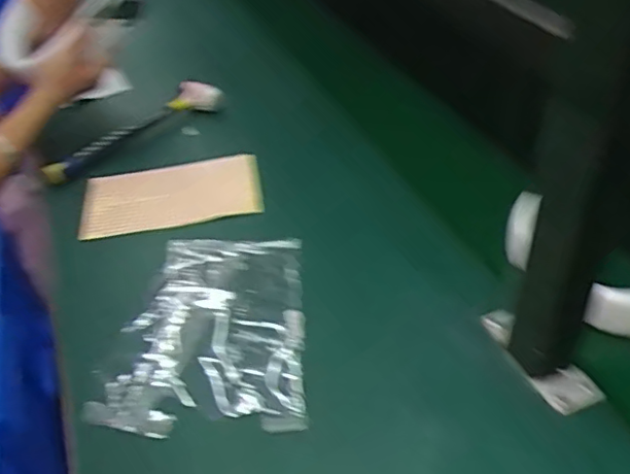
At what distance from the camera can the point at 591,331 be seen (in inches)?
20.12

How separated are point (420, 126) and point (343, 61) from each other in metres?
0.348

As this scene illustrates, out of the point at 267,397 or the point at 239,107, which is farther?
the point at 239,107

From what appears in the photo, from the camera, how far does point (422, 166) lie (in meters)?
1.493

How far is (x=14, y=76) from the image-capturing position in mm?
774

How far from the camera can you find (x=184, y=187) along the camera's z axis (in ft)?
2.366

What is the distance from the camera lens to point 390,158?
142.9 centimetres

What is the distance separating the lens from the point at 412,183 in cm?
148.1

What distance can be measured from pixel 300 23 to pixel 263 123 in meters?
0.187

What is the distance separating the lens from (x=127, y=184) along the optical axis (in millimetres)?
725

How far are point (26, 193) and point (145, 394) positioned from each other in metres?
0.535

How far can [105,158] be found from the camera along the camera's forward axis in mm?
750

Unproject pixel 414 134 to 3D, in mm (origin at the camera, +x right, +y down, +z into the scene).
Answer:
(229, -236, 1434)

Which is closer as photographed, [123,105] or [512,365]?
[512,365]

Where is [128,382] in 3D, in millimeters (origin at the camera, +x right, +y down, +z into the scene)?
(-154, 120, 512)

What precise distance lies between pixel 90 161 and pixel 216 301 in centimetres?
29.4

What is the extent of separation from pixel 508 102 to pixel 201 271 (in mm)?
1090

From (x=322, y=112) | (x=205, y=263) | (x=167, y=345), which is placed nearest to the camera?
(x=167, y=345)

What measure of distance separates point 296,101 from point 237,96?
15.5 cm

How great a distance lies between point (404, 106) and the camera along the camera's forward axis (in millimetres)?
1378

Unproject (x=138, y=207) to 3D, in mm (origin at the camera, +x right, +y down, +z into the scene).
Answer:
(-196, -33, 690)

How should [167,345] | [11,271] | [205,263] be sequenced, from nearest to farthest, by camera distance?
[167,345] → [205,263] → [11,271]

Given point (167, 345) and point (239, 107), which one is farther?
point (239, 107)
